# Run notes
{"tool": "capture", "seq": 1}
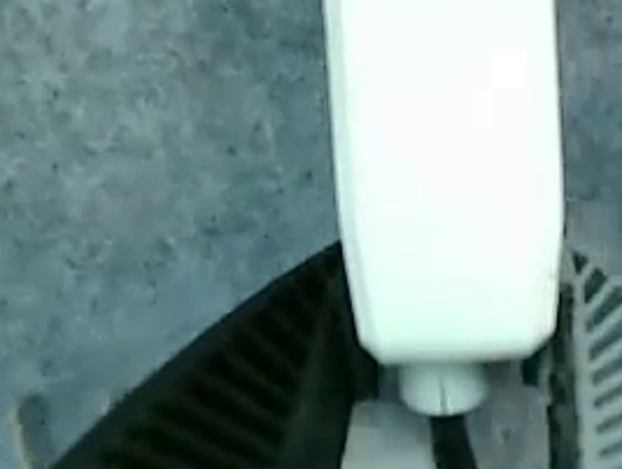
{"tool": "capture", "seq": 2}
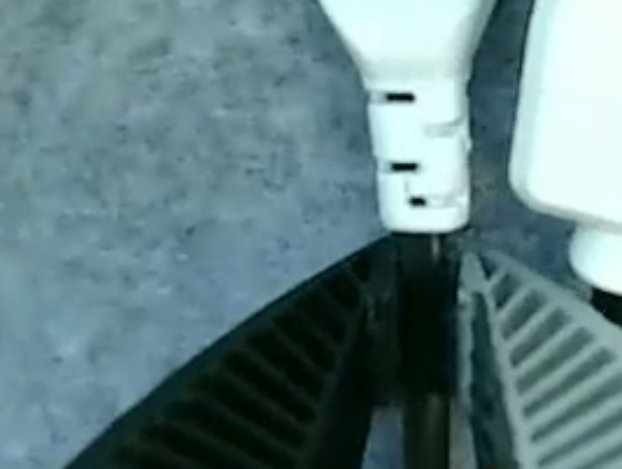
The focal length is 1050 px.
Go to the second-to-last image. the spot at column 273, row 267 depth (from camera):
12 centimetres.
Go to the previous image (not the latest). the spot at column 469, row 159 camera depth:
10 centimetres.
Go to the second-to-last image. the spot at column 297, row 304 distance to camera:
12 centimetres.
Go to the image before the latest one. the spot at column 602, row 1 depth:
10 centimetres.
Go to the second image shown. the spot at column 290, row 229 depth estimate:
11 centimetres.
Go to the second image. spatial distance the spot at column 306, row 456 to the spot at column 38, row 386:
4 centimetres.
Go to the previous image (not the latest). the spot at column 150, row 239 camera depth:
13 centimetres.
